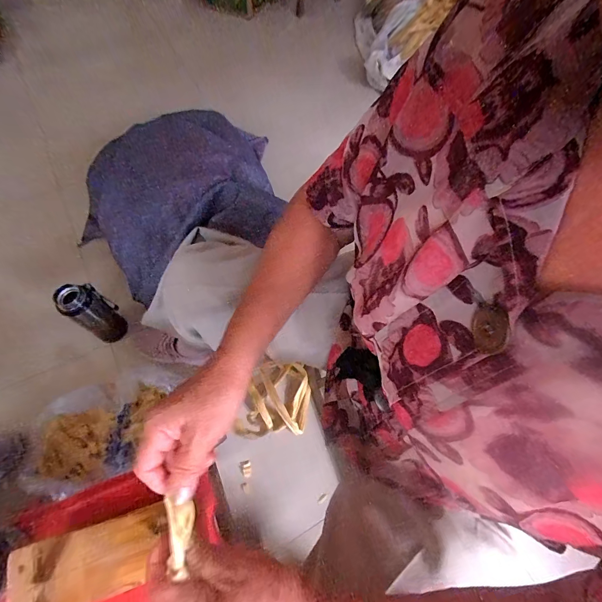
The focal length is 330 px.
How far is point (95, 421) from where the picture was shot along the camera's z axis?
72.7 cm

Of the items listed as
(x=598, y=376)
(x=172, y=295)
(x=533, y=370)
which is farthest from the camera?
(x=172, y=295)

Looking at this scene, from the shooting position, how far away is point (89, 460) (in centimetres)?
67.0

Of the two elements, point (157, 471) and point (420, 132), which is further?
point (157, 471)

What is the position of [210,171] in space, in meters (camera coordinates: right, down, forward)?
(-0.233, -0.333, 0.838)

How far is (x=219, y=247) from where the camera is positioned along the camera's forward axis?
43.3 cm

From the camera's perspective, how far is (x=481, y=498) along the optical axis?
225 mm

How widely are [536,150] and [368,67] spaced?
1.324 m

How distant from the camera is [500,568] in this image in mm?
337

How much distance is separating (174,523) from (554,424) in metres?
0.275

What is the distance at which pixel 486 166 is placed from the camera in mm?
176

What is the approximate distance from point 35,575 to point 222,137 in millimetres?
1056

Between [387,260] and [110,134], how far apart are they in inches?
96.01

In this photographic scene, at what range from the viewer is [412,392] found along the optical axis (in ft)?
0.819

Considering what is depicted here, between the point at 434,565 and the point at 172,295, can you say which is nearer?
the point at 434,565

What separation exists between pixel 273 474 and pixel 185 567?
51.7 centimetres

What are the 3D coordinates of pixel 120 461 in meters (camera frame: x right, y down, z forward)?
(-0.380, 0.337, 0.685)

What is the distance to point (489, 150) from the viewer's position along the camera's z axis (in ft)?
0.566

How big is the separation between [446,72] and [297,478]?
2.539 feet

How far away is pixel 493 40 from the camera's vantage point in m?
0.181

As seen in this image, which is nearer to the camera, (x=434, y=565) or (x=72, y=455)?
(x=434, y=565)

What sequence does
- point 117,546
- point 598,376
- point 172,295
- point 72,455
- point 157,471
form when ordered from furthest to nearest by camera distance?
1. point 72,455
2. point 172,295
3. point 117,546
4. point 157,471
5. point 598,376

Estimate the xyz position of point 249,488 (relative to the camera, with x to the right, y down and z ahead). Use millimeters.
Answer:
(-112, 412, 715)
